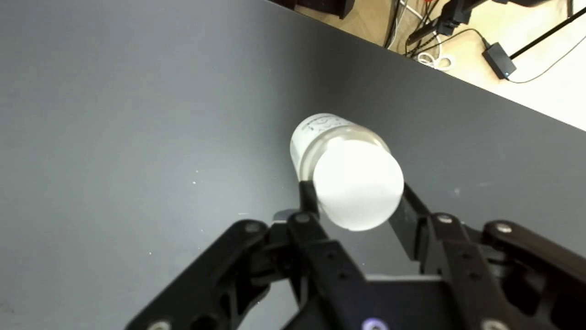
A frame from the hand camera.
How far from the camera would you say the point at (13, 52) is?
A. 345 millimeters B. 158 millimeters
A. 345 millimeters
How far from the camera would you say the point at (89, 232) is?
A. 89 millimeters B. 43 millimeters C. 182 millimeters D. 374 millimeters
D. 374 millimeters
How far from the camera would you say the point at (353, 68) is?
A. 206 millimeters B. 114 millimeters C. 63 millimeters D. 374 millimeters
D. 374 millimeters
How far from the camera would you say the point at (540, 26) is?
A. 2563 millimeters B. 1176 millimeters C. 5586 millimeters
B. 1176 millimeters
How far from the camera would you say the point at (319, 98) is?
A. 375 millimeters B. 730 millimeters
A. 375 millimeters
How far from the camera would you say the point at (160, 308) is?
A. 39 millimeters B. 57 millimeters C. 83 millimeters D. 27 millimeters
C. 83 millimeters
